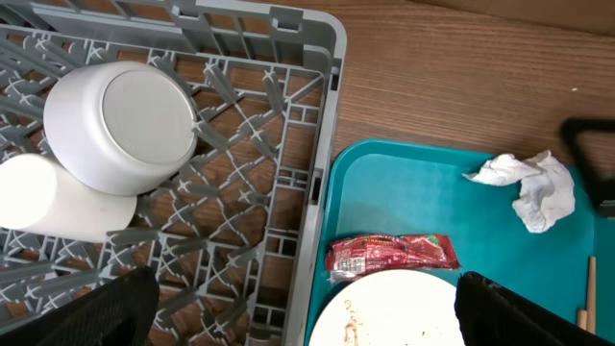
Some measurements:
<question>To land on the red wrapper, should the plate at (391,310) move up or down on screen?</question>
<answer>up</answer>
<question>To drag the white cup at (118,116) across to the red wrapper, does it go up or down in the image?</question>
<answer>down</answer>
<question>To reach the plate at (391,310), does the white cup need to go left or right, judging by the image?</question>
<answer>right</answer>
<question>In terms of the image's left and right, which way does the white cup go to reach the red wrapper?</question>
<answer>right</answer>
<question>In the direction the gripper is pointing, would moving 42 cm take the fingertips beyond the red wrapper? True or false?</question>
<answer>true</answer>
